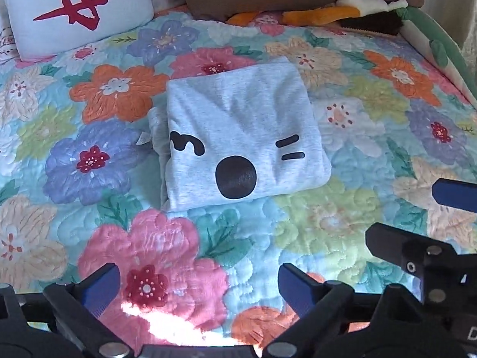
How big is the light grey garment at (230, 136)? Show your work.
Physical size ≈ 19.0 cm
Opposite edges: (156, 152), (315, 119)
Apparent size = √((315 - 156)² + (152 - 119)²) = 162 px
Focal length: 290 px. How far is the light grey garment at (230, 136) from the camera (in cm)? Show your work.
Distance = focal length × physical size / apparent size = 290 × 19.0 / 162 = 34.0 cm
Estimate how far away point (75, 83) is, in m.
0.466
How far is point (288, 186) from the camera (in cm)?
29.7
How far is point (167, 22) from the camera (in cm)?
53.0
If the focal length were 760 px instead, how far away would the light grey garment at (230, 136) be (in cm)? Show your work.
Distance = focal length × physical size / apparent size = 760 × 19.0 / 162 = 89.1 cm
